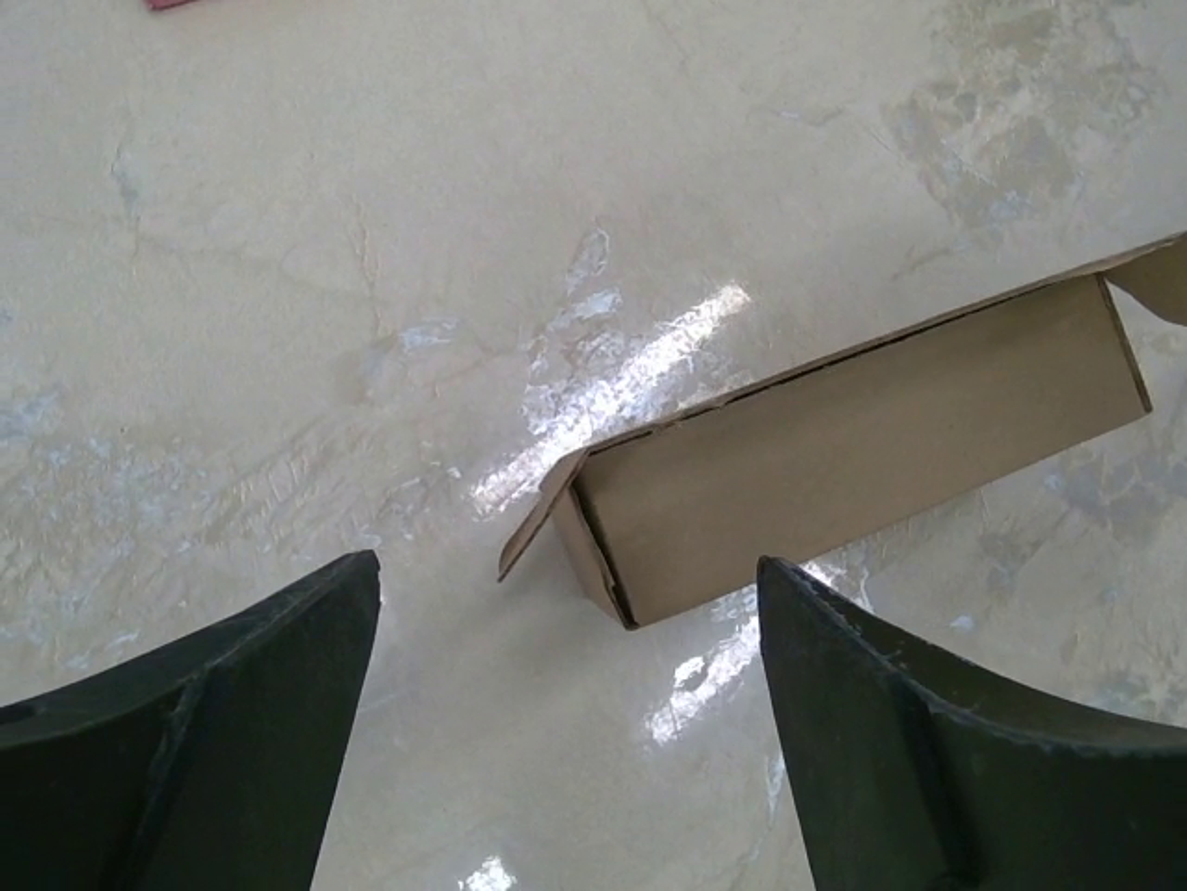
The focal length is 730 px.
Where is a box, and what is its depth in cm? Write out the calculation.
Location: (855, 440)
Opposite edges: (824, 359), (886, 524)
Size in pixels = sqrt((886 - 824)^2 + (524 - 359)^2) = 176 px
Physical size: about 5.1 cm
Distance from the camera = focal length * physical size / size in pixels = 730 * 5.1 / 176 = 21.2 cm
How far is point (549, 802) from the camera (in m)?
0.27
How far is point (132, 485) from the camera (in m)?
0.27
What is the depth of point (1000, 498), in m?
0.31
